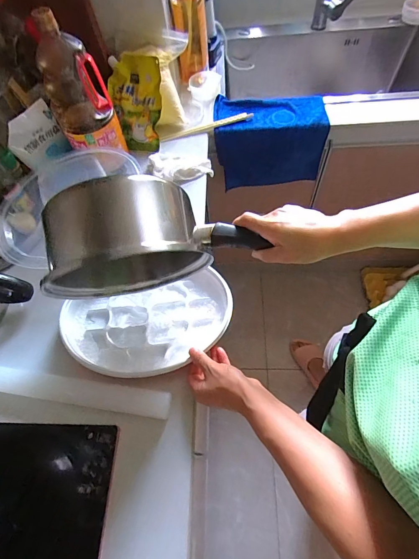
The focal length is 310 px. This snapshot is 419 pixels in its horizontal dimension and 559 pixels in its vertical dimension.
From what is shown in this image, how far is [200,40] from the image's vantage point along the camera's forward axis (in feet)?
2.74

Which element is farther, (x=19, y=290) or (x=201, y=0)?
(x=201, y=0)

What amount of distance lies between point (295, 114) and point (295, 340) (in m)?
0.86

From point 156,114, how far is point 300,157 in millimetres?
393

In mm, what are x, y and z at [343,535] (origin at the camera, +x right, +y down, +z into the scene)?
(114, 217, 263)

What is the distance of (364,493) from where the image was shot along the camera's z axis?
278 millimetres

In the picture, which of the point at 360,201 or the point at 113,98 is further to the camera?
the point at 360,201

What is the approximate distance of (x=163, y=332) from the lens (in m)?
0.52

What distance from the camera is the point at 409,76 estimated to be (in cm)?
111.3

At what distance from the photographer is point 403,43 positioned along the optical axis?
3.400ft

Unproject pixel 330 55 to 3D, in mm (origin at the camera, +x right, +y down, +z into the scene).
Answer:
(407, -752, 1040)

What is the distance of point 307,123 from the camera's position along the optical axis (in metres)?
0.76

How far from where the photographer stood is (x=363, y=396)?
11.62 inches

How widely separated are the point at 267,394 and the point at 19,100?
699 millimetres

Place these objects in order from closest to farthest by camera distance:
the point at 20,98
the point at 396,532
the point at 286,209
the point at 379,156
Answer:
the point at 396,532 < the point at 286,209 < the point at 20,98 < the point at 379,156

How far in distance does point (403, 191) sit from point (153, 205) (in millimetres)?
958

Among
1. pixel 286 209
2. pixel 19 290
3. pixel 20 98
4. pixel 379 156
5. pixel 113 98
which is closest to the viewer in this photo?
pixel 286 209

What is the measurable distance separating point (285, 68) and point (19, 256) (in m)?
1.04

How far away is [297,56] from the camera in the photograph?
3.369ft

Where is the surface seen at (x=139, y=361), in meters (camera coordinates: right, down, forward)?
(-0.112, 0.130, 0.491)

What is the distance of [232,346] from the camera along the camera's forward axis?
1282 millimetres

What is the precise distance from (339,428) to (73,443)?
19.96 inches
